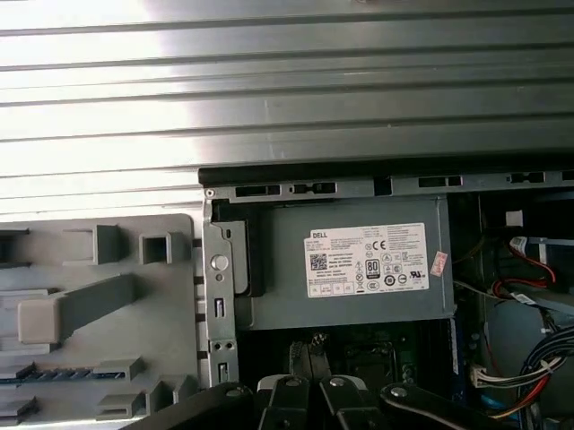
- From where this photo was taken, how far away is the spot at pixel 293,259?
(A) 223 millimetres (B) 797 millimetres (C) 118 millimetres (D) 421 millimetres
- (A) 223 millimetres
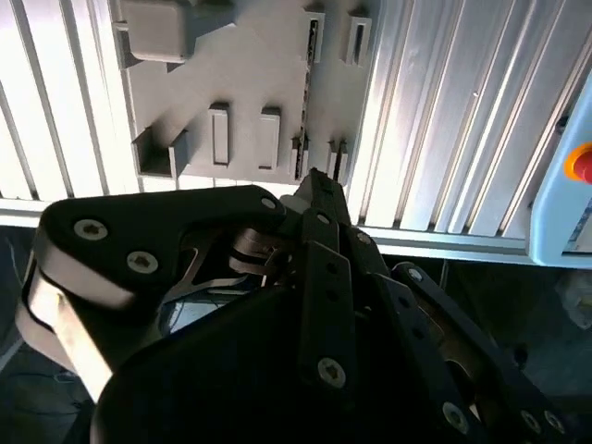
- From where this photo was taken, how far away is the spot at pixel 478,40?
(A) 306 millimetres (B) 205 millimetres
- (A) 306 millimetres
